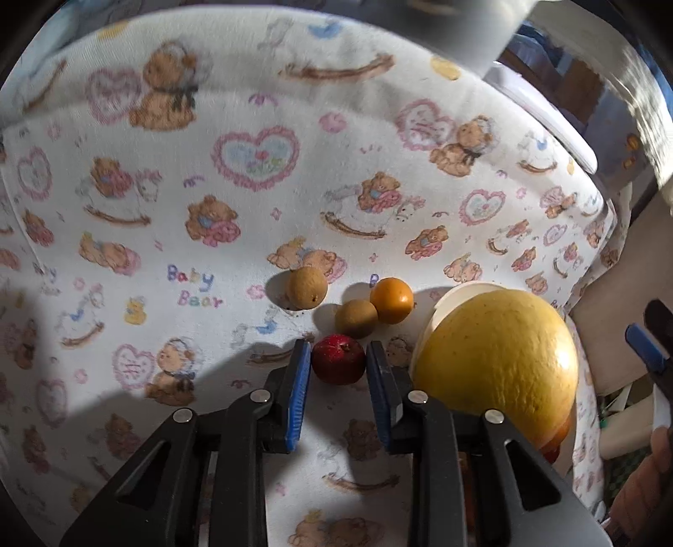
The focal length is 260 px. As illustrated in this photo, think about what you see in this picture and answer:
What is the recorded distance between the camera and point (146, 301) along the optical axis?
12.6cm

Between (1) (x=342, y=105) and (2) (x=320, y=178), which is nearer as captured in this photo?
(1) (x=342, y=105)

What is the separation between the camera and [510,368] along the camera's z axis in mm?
75

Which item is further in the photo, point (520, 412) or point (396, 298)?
point (396, 298)

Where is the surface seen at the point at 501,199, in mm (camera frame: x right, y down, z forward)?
(107, -52, 136)

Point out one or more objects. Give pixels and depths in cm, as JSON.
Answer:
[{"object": "printed cloth", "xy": [253, 126], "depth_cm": 8.3}]

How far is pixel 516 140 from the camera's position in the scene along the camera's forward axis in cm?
9.9

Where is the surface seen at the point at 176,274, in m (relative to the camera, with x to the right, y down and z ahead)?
(-0.097, -0.003, 0.137)

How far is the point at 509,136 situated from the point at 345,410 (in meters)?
0.172

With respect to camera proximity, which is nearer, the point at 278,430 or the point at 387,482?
the point at 278,430

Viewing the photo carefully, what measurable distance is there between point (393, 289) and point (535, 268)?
194 millimetres

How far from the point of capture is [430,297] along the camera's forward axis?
0.190 m

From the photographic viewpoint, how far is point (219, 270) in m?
0.145

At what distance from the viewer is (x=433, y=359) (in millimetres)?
101

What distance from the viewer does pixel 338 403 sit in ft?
0.426

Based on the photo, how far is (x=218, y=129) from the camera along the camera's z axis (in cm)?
8.0

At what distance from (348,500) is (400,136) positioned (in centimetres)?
17.8

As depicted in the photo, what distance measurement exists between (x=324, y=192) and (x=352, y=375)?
0.285ft
